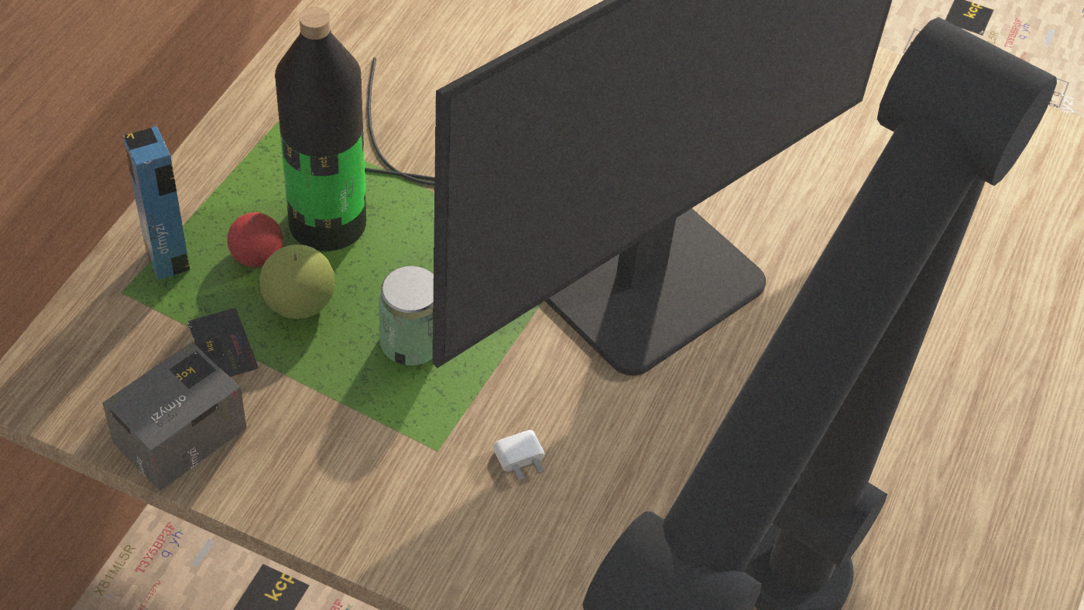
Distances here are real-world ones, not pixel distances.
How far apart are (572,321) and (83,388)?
0.522 meters

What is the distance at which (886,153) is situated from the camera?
3.592 feet

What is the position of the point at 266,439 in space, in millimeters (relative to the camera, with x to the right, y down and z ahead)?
(-283, 138, 1723)

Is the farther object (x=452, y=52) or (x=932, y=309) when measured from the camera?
(x=452, y=52)

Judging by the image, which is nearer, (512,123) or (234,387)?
(512,123)

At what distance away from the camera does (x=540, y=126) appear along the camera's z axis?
148.7cm

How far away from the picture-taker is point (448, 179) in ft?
4.740

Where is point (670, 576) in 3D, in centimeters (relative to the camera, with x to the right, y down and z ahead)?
(8.1, 17.1, 105.8)

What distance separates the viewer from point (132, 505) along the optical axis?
2.658m

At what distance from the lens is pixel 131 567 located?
2.645m

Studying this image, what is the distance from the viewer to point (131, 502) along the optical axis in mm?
2652

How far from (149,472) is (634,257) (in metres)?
0.557

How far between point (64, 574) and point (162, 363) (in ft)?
3.180

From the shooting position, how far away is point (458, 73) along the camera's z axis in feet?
6.768

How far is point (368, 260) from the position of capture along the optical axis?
1.874 metres

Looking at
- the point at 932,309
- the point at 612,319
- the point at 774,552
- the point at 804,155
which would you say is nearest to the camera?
the point at 932,309

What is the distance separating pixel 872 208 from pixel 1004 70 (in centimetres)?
12.1
